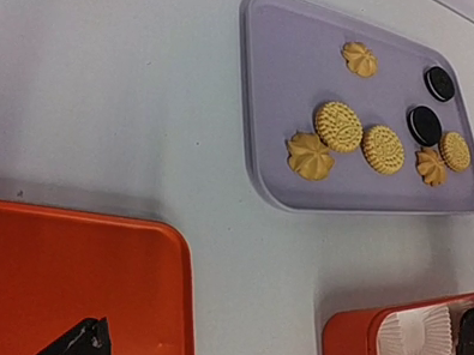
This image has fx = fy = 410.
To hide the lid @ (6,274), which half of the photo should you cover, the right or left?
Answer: Left
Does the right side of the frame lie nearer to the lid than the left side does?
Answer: No
